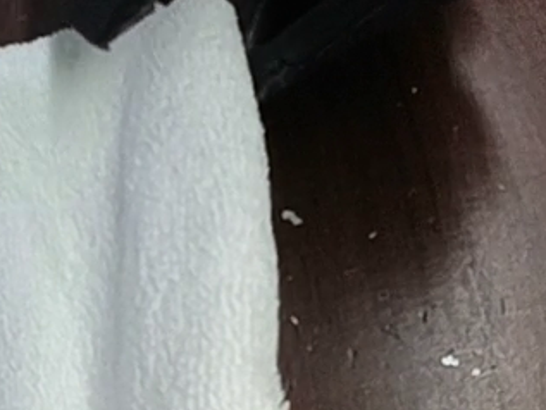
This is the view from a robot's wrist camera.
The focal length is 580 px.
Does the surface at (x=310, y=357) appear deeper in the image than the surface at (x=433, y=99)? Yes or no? No.
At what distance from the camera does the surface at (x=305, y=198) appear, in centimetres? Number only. 13.7
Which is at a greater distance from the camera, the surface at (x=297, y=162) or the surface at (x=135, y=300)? surface at (x=297, y=162)
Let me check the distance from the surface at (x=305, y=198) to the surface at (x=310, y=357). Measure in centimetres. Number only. 3.7
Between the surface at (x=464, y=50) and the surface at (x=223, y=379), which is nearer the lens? surface at (x=223, y=379)
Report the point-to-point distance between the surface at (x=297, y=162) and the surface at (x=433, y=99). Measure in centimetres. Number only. 4.2
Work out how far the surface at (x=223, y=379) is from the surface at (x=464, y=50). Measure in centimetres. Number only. 11.6
